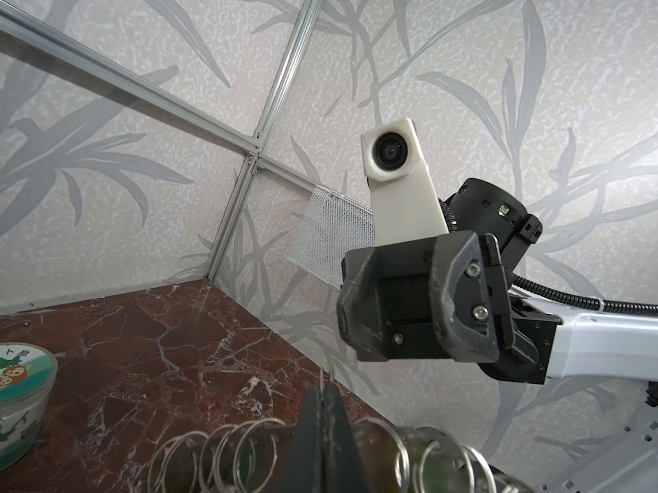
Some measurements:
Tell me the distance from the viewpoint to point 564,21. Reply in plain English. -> From the viewpoint of this photo, point 564,21 is 558 mm away.
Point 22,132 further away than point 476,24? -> No.
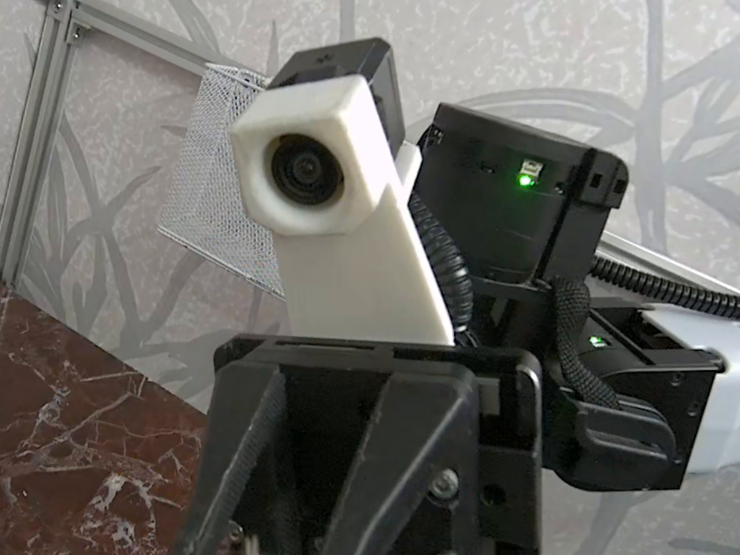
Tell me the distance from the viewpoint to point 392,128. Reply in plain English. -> From the viewpoint of this photo, point 392,128 is 164 mm away.
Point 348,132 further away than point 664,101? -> No.
